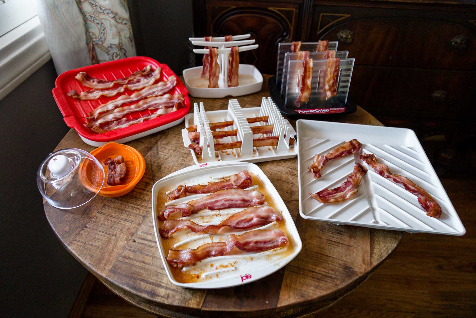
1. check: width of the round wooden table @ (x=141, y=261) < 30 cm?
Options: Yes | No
No
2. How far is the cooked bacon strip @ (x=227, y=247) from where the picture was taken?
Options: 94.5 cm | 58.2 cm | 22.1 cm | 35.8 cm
58.2 cm
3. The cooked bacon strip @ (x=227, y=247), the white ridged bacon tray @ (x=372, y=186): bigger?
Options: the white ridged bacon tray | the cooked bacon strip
the white ridged bacon tray
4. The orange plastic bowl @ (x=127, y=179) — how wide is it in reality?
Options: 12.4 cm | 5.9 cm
12.4 cm
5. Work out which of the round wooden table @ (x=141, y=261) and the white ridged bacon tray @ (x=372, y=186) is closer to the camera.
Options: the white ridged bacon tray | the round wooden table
the round wooden table
